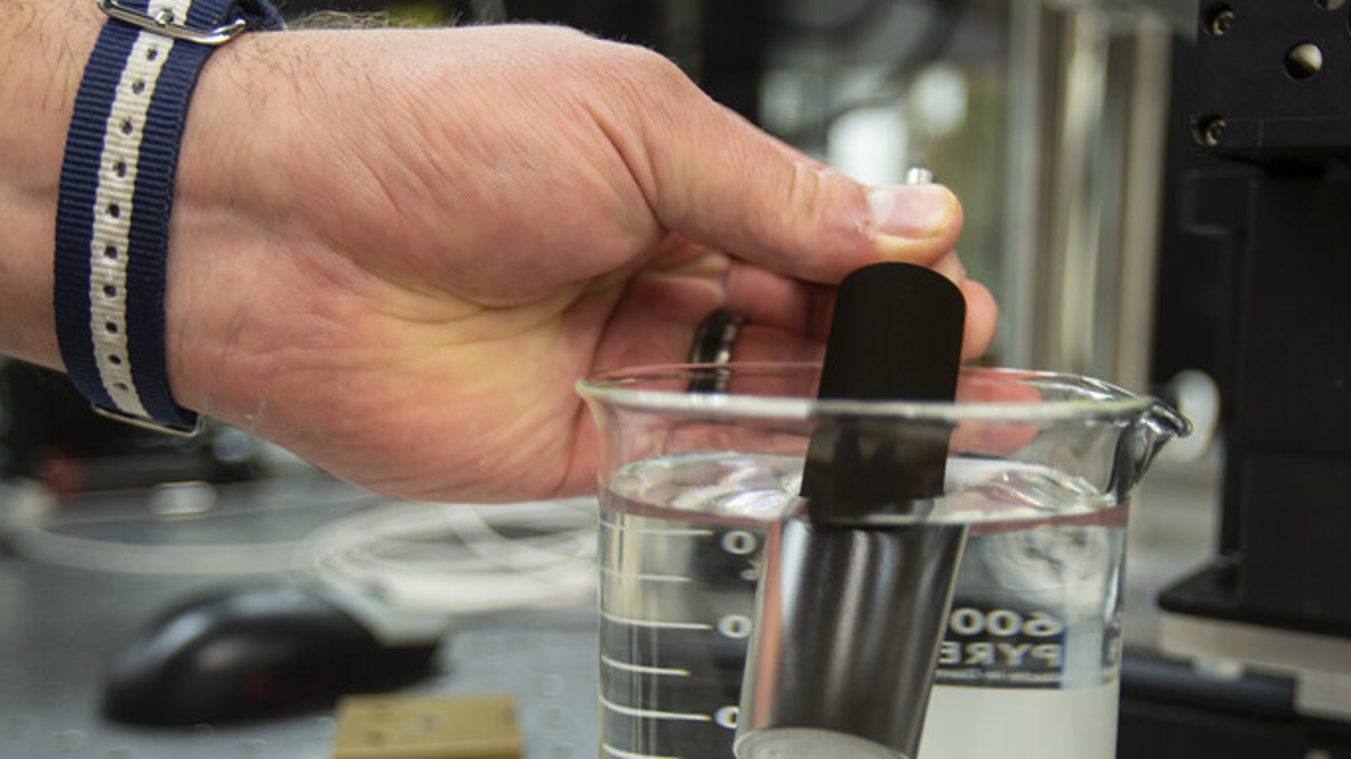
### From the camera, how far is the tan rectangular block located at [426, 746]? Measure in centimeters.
About 43.5 cm.

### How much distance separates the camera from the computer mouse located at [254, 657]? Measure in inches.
About 19.3 in.

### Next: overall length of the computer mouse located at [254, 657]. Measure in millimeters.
About 96 mm.

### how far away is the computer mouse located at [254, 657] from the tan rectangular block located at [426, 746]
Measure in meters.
About 0.086 m.

